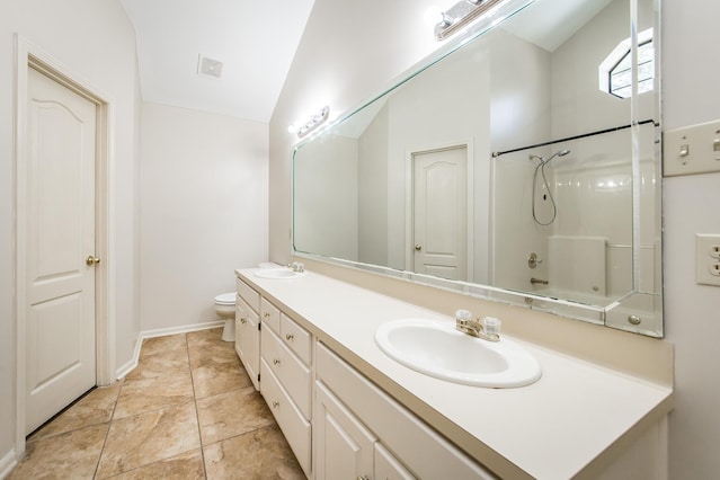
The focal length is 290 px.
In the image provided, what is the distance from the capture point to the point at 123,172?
218 centimetres

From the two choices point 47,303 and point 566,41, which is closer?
point 566,41

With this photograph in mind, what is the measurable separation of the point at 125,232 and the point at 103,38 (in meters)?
1.33

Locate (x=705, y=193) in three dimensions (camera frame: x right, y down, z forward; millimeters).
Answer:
(763, -103, 638)

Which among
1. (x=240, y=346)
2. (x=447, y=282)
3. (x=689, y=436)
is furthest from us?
(x=240, y=346)

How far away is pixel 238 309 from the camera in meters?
2.36

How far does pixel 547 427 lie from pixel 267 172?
362cm

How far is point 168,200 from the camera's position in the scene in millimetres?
3092

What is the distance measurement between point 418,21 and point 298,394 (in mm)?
1792

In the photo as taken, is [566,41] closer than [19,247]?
Yes

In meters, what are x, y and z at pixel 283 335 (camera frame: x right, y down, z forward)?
(-0.37, 0.46, 1.41)

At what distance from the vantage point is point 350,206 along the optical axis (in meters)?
1.95

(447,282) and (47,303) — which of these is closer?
(447,282)

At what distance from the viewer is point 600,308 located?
0.80 m

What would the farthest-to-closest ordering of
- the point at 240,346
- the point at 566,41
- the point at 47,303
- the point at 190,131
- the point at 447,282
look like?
the point at 190,131, the point at 240,346, the point at 47,303, the point at 447,282, the point at 566,41

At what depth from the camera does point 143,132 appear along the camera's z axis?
296 cm

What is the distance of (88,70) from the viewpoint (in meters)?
1.86

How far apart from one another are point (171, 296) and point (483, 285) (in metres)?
3.27

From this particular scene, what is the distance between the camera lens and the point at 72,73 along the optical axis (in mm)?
1728

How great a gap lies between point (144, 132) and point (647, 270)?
3.86m

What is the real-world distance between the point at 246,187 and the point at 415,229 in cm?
270

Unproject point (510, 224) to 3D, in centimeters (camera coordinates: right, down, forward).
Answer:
(55, -6, 106)

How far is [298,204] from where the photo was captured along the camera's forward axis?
2717 millimetres
